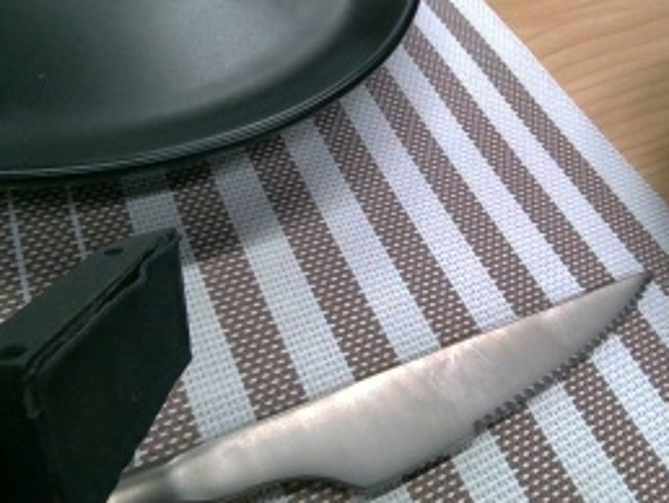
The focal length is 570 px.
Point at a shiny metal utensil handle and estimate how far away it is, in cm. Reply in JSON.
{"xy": [372, 431], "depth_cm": 12.0}
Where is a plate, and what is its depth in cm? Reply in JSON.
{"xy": [84, 42], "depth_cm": 16.3}
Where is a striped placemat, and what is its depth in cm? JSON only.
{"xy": [444, 203], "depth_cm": 16.2}
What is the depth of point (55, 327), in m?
0.062
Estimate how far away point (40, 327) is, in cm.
6.2
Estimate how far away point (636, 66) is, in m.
0.225
